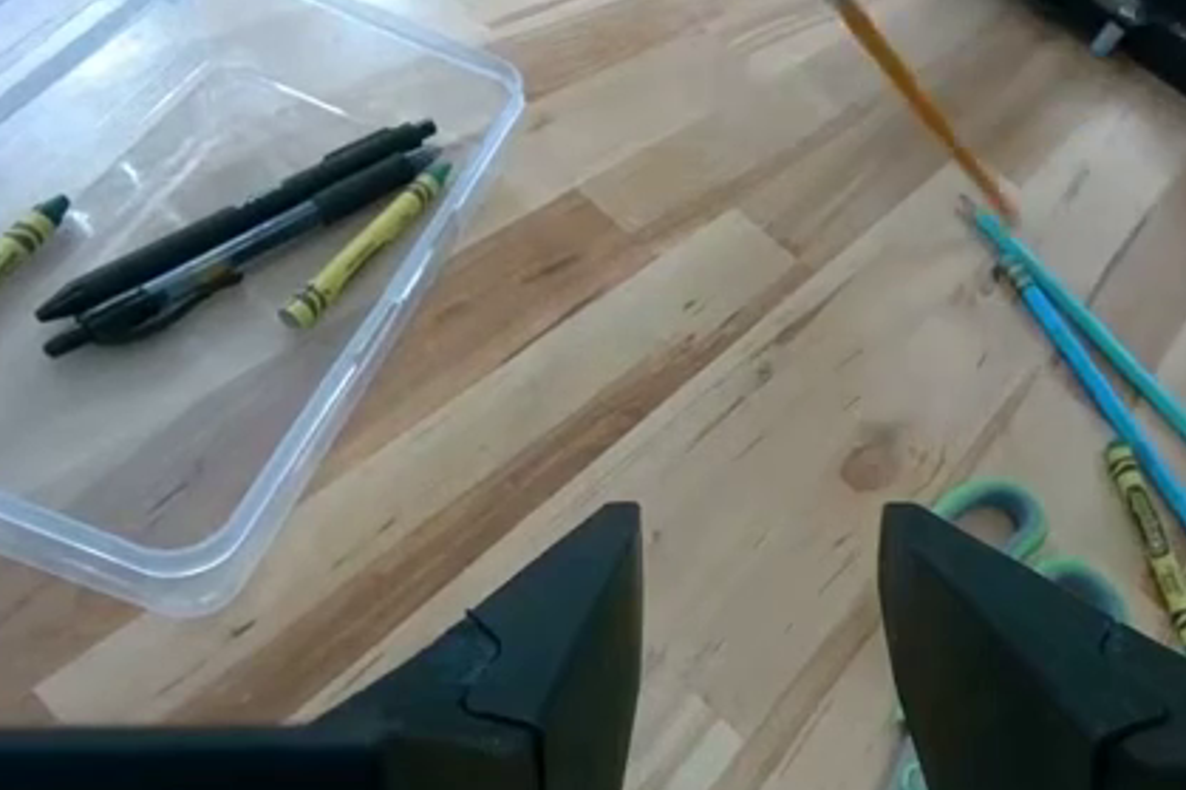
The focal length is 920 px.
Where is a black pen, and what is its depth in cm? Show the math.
Pixel: (233, 219)
Opposite edges: (37, 316), (430, 122)
Size in the image = √((430 − 37)² + (316 − 122)²) = 438 px
Actual size ≈ 14.2 cm
Depth = focal length × actual size ÷ size in the image = 920 × 14.2 ÷ 438 = 29.8 cm
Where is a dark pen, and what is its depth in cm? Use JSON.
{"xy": [125, 318], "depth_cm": 25.9}
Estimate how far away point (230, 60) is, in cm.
33.7
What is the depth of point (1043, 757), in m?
0.067
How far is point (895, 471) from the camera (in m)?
0.321
